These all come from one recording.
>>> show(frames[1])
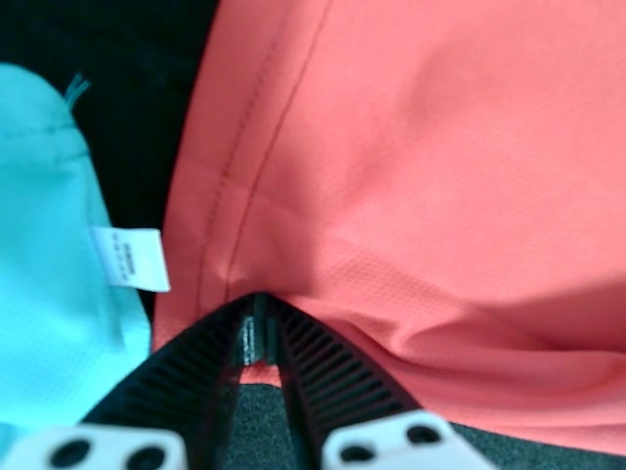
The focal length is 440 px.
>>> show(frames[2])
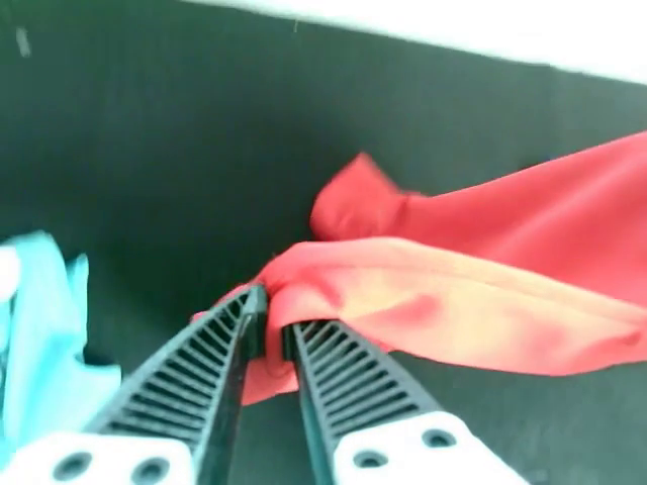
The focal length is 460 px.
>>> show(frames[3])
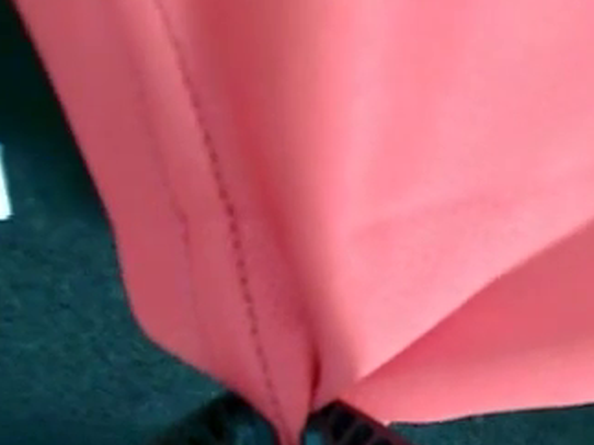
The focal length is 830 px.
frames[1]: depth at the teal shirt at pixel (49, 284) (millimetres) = 123
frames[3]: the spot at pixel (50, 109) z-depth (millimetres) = 159
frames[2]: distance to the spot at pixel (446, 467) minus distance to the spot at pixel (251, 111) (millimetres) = -334
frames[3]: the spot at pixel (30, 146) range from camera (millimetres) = 162
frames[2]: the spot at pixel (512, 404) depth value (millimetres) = 309
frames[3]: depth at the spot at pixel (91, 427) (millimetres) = 193
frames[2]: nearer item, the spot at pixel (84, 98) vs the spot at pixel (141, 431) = spot at pixel (141, 431)
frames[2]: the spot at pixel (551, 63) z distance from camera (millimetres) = 417
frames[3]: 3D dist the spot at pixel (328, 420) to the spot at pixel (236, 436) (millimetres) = 14
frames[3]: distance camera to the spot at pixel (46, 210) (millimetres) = 168
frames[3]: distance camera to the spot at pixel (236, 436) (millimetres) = 115
